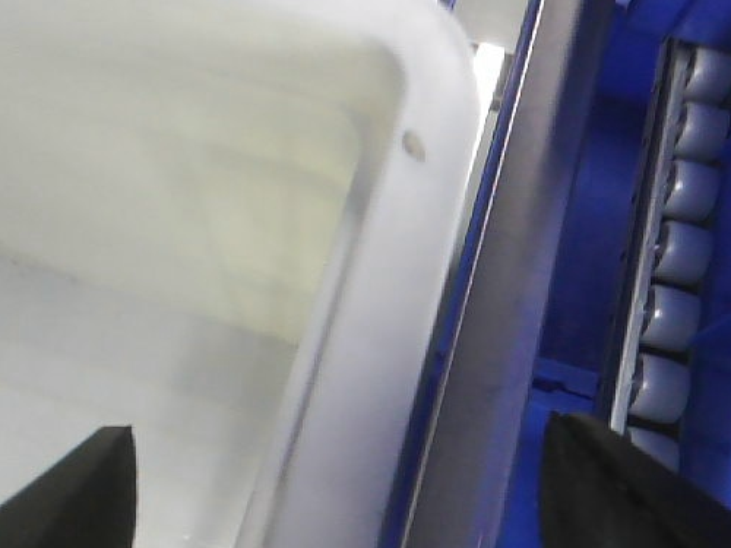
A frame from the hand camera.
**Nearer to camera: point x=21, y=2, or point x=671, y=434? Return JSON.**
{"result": "point x=21, y=2"}

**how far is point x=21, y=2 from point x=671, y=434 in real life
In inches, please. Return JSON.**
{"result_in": 13.2}

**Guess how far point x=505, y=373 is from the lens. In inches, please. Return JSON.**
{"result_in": 13.1}

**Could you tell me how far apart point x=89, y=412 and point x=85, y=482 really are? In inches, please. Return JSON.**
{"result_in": 9.9}

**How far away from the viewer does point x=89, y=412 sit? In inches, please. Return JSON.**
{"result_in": 12.8}

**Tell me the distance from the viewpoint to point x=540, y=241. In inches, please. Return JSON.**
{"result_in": 14.2}

